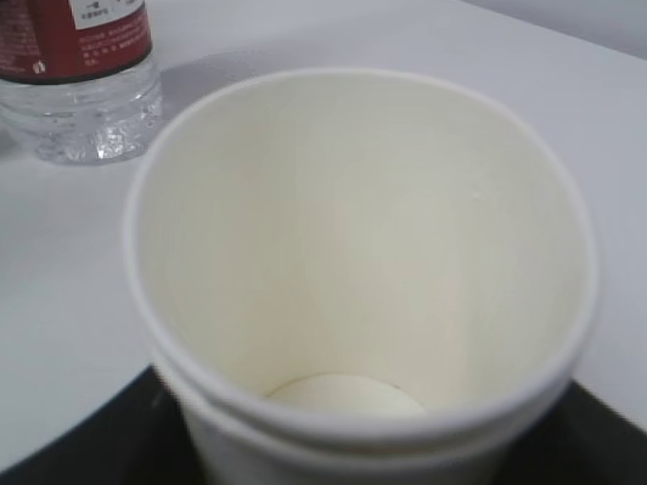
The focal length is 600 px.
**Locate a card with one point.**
I can't tell, because I don't see any card.

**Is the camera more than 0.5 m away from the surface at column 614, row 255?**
No

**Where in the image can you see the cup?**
column 361, row 306

